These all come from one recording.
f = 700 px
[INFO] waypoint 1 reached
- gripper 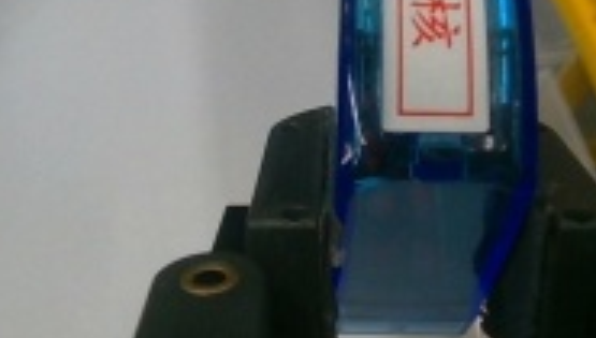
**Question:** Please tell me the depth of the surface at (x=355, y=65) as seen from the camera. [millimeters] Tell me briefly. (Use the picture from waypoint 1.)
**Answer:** Depth: 76 mm.

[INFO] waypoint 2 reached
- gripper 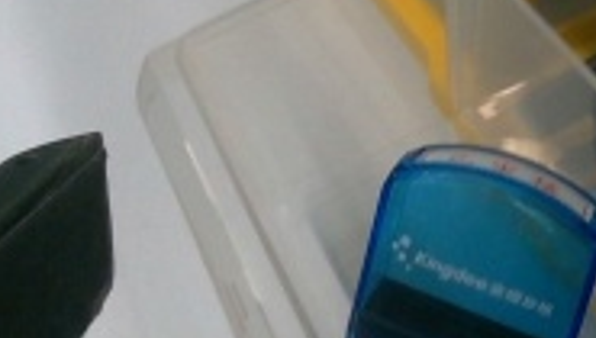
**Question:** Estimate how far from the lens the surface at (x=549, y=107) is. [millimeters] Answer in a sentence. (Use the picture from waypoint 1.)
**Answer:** I'd estimate 251 mm.

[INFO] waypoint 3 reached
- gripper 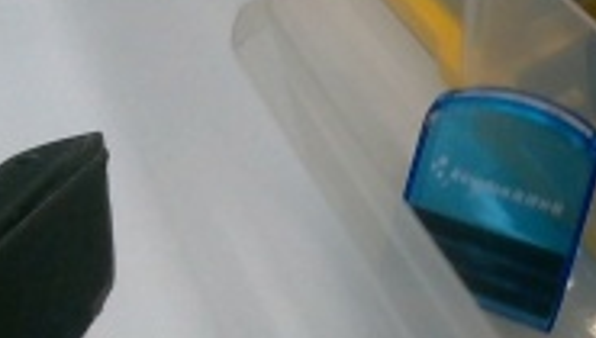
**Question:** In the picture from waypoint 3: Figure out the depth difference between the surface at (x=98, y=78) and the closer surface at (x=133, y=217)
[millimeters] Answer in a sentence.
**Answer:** The surface at (x=98, y=78) sits 42 mm further back.

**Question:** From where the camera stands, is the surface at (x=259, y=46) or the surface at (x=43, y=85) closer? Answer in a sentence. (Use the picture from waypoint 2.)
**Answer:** The surface at (x=259, y=46) is nearer the lens.

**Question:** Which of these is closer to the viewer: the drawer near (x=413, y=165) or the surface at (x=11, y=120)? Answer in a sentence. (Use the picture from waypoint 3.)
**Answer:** It looks like the drawer near (x=413, y=165) is nearer.

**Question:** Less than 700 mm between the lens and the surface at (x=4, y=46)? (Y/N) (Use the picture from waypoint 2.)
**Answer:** Y.

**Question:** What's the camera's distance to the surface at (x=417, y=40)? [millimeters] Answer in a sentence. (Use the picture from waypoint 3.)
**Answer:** It's roughly 240 mm from the lens.

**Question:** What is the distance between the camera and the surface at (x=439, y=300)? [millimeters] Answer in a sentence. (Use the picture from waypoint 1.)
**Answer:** The surface at (x=439, y=300) sits about 93 mm away.

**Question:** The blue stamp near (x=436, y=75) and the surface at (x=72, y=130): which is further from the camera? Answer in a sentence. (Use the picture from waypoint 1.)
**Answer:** It would be the surface at (x=72, y=130).

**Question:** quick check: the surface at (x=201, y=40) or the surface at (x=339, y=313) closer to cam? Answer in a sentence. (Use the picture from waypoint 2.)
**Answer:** It's the surface at (x=201, y=40).

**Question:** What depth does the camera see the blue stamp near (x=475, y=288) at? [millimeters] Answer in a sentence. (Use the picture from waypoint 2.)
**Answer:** The depth is 149 mm.

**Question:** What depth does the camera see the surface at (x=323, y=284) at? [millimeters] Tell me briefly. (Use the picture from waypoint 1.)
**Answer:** Close to 77 mm.

